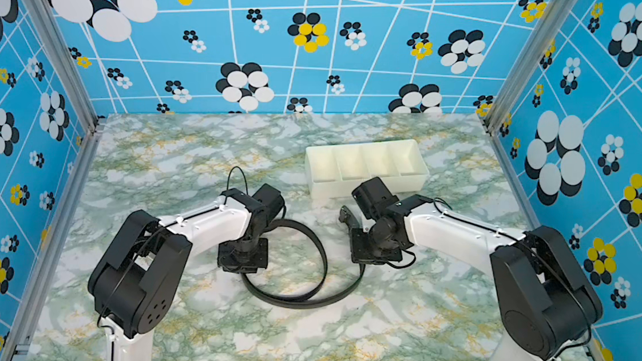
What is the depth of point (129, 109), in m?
1.243
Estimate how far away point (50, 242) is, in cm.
104.2
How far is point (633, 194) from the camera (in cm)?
79.8
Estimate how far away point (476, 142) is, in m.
1.180
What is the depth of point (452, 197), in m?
1.063
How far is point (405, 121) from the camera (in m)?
1.238
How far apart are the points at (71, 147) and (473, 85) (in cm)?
113.5
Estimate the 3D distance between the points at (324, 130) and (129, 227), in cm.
78.1
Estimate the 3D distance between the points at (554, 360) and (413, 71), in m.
0.784
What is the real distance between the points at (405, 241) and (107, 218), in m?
0.705
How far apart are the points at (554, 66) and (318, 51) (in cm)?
56.4
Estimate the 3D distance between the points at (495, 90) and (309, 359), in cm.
88.3
